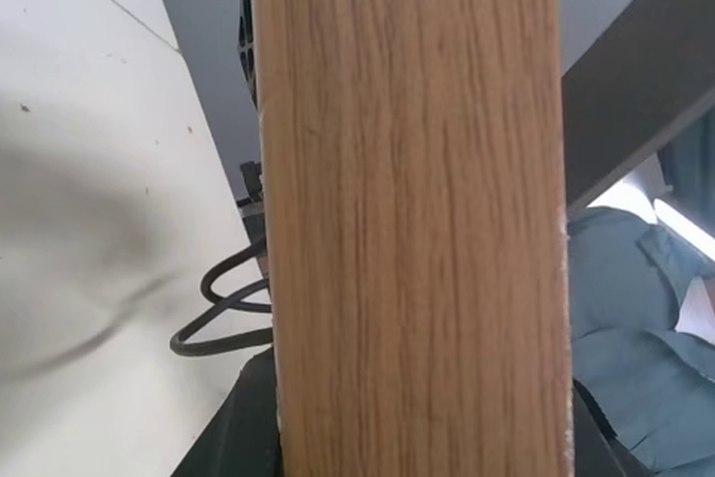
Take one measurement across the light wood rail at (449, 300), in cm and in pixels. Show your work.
Actual span ~ 3.0 cm
Edges: (275, 308), (567, 295)
Span in the image = sqrt((567 - 275)**2 + (308 - 295)**2) = 292 px
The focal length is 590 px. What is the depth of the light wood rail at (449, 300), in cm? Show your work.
Distance = focal length * actual span / span in the image = 590 * 3.0 / 292 = 6.1 cm
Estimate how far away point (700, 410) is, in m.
0.886
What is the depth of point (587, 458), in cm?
6.7
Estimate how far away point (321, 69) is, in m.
0.061
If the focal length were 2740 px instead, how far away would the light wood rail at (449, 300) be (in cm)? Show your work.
Distance = focal length * actual span / span in the image = 2740 * 3.0 / 292 = 28.2 cm
